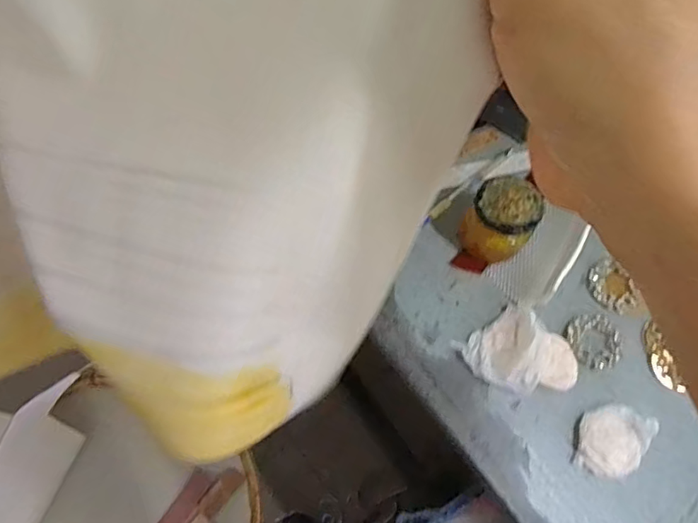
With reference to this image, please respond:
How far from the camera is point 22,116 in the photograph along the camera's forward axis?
27.3cm

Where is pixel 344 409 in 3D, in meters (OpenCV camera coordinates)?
(-0.009, 0.311, 1.116)

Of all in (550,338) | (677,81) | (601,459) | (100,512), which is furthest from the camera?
(100,512)

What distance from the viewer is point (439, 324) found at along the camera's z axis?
1.601ft

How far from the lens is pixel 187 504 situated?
0.608 meters

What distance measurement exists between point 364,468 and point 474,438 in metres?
0.697

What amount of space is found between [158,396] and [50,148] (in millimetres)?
127

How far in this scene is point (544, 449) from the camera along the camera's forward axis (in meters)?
0.445

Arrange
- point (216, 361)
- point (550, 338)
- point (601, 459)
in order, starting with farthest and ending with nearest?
point (550, 338)
point (601, 459)
point (216, 361)

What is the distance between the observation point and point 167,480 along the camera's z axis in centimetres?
61.4

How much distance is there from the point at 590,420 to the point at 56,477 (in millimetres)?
576

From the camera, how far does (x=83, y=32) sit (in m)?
0.237

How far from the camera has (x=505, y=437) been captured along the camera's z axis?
44.9 cm

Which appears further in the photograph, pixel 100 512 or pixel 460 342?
pixel 100 512

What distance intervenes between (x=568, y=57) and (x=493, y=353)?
0.380 m

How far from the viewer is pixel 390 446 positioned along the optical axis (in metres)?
1.092

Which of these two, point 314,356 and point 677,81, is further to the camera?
point 314,356

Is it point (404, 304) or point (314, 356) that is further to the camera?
point (404, 304)

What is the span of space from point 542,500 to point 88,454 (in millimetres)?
499

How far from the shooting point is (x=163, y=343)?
8.36 inches

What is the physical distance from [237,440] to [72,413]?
46.0 cm

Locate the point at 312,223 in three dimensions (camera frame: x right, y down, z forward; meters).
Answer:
(-0.013, -0.013, 0.183)

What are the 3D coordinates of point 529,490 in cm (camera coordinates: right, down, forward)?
(14.6, 18.6, 43.2)
